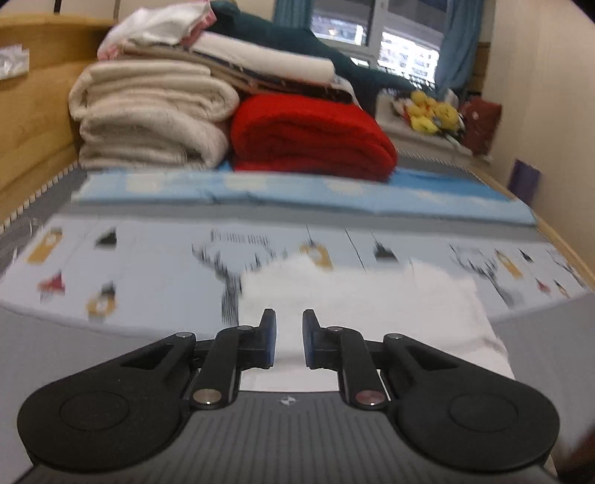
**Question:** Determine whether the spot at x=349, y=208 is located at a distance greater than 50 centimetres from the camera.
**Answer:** Yes.

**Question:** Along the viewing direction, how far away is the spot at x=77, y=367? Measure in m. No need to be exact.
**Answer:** It's about 0.27 metres away.

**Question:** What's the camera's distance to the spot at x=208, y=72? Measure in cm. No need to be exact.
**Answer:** About 70 centimetres.

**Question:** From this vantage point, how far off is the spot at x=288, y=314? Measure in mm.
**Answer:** 427 millimetres.

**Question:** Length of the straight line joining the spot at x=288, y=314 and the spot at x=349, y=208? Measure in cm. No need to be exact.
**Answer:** approx 41 centimetres

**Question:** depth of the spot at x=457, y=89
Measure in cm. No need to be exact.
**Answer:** Looks like 154 centimetres.

